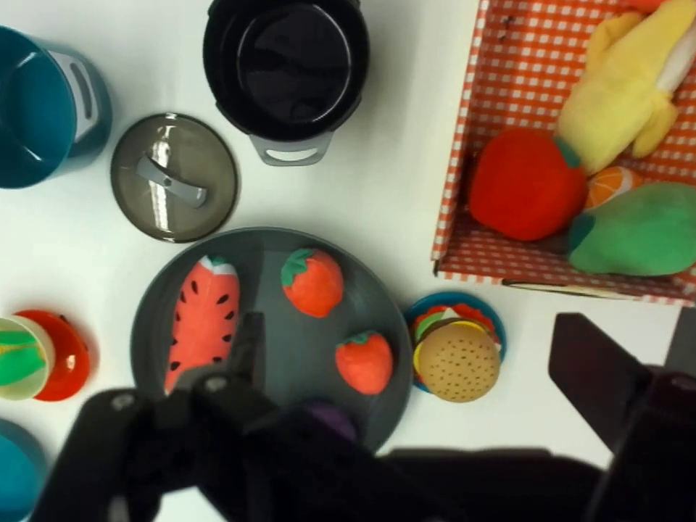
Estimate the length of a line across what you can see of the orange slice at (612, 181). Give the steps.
True size ≈ 3.4 cm
Opposite edges: (588, 194), (632, 171)
Apparent size = sqrt((632 - 588)^2 + (194 - 171)^2) = 50 px
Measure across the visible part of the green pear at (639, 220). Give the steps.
True size ≈ 5.8 cm
Opposite edges: (639, 187), (639, 276)
Apparent size = 276 - 187 = 89 px
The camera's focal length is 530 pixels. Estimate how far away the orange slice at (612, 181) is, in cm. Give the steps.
Depth = focal length * true size / apparent size = 530 * 3.4 / 50 = 36.0 cm
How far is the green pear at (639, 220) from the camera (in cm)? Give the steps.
Depth = focal length * true size / apparent size = 530 * 5.8 / 89 = 34.5 cm
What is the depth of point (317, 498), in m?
0.080
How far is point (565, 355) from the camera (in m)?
0.149
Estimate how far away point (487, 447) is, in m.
0.508
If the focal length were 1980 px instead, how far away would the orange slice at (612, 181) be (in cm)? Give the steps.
Depth = focal length * true size / apparent size = 1980 * 3.4 / 50 = 134.6 cm
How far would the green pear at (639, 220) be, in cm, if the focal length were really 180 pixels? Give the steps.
Depth = focal length * true size / apparent size = 180 * 5.8 / 89 = 11.7 cm
